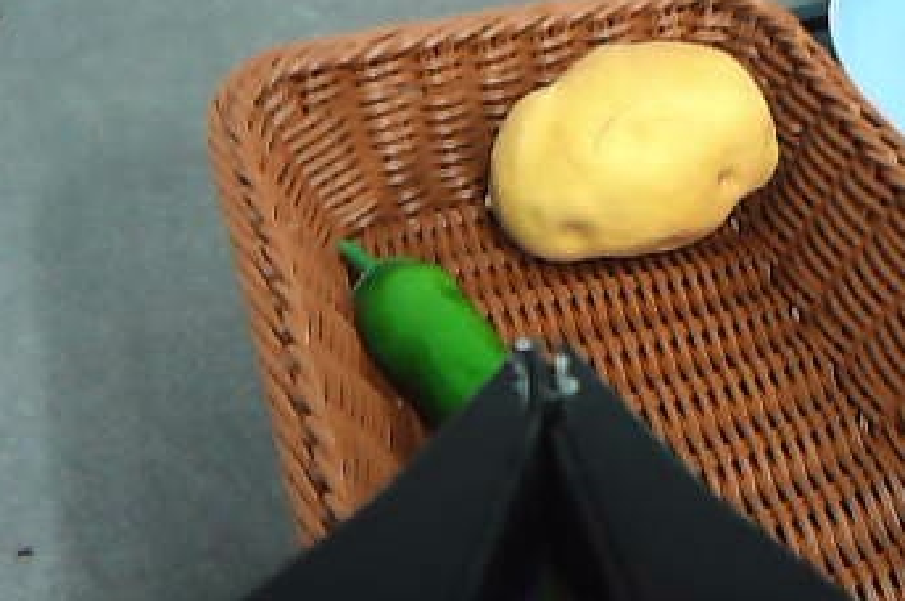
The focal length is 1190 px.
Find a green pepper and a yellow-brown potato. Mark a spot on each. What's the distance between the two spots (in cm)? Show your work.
Green pepper: at (439, 351), depth ≈ 31.9 cm
Yellow-brown potato: at (626, 156), depth ≈ 34.6 cm
Offset across the image ≈ 7.3 cm
Depth offset = 34.6 − 31.9 = 2.7 cm
Total distance = √(offset across the image² + depth offset²) = √(7.3² + 2.7²) = 7.8 cm
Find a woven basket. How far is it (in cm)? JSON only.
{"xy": [845, 359], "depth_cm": 35.4}
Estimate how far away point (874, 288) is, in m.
0.349
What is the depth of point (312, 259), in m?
0.339
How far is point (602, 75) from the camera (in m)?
0.361
